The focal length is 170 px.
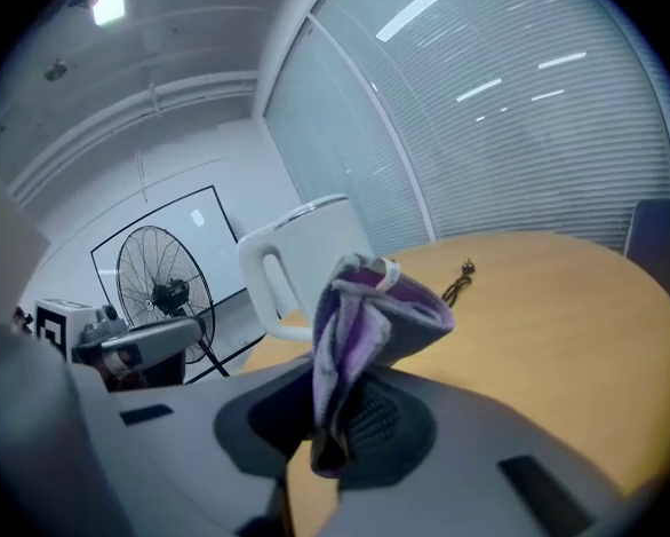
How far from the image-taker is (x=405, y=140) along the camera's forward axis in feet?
2.209

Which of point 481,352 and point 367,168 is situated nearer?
point 481,352

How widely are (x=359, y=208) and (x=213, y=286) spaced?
126.4 centimetres

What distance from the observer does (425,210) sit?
0.762m

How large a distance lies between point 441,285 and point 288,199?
5.622 feet

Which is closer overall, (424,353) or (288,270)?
(288,270)

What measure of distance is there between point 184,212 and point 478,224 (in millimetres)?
1895

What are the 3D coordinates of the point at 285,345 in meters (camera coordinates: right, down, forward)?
(-0.142, 0.219, 0.458)

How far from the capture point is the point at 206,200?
1.174 meters

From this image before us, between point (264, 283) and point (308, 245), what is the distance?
7.4 cm

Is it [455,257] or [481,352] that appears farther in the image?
[455,257]

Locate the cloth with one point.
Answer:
[358,322]

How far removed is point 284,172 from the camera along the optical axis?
1.601 metres

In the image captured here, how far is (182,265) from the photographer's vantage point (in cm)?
109.1

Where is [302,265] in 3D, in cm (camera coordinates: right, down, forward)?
(-4.1, -0.4, 21.7)

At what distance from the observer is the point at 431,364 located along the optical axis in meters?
0.228

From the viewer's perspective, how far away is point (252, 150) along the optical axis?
158.3 cm

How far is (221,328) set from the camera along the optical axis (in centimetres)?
139.2
